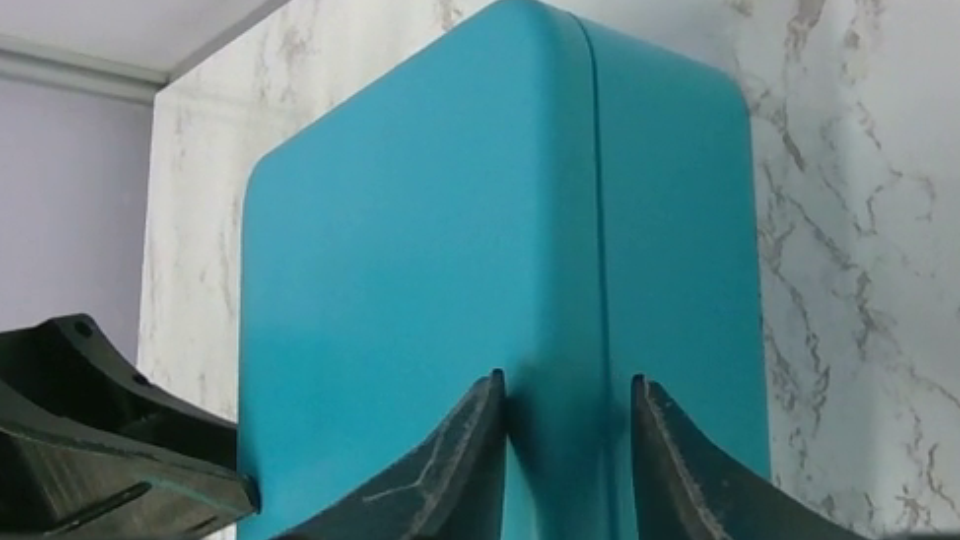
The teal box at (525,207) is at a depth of 15.7 centimetres.
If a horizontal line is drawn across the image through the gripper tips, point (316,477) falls below it.
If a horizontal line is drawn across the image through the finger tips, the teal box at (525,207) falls above it.
